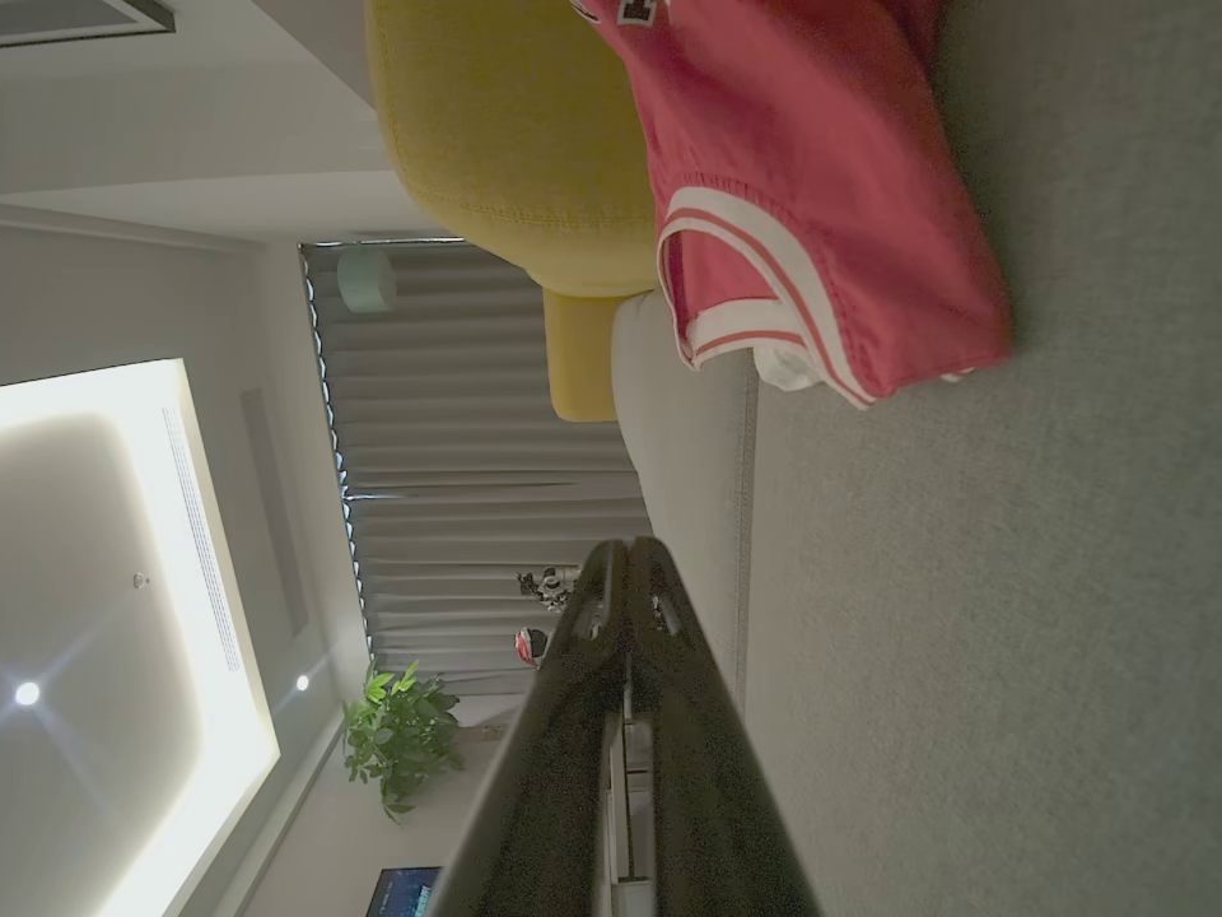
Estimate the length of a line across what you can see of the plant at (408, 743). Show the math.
True span ≈ 61.4 cm
Endpoints: (363, 692), (434, 773)
Span in pixels = √((434 - 363)² + (773 - 692)²) = 108 px
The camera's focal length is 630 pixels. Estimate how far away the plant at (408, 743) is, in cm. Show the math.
Depth = focal length · true span / span in pixels = 630 · 61.4 / 108 = 358.2 cm
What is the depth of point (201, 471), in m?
2.883
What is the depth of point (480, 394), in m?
3.892
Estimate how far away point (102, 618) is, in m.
2.388
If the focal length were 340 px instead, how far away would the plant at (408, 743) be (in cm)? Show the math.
Depth = focal length · true span / span in pixels = 340 · 61.4 / 108 = 193.3 cm
